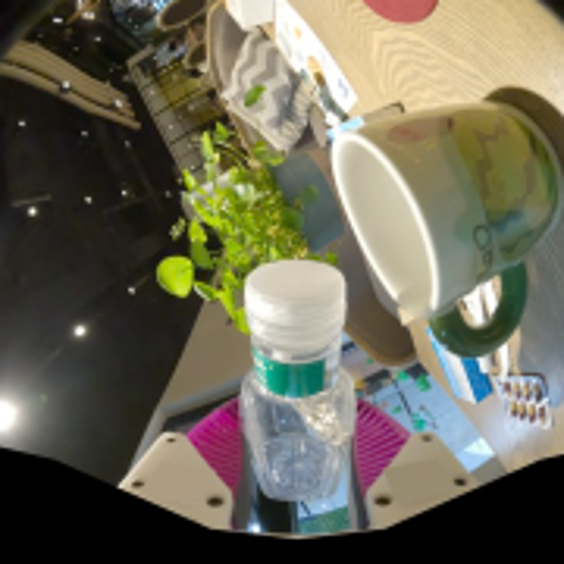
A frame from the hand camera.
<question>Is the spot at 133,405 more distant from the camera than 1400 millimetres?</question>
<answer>yes</answer>
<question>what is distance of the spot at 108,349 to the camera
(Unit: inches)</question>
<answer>Close to 100.0 inches.</answer>
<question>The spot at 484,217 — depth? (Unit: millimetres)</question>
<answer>Roughly 69 millimetres.</answer>
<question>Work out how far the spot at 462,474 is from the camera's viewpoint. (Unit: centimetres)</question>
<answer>5.8 centimetres from the camera.</answer>
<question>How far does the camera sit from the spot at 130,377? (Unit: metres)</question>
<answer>Its depth is about 2.649 metres.</answer>
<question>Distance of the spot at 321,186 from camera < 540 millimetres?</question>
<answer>yes</answer>
